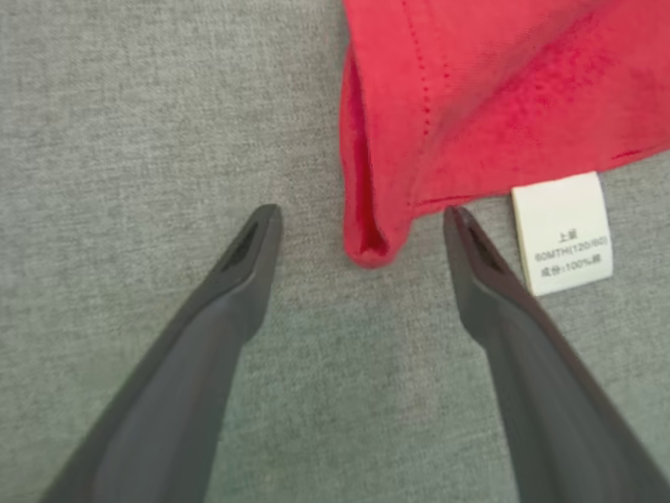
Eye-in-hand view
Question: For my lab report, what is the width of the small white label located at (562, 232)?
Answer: Approx. 1.1 inches.

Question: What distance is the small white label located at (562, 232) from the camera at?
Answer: Approx. 4.6 inches.

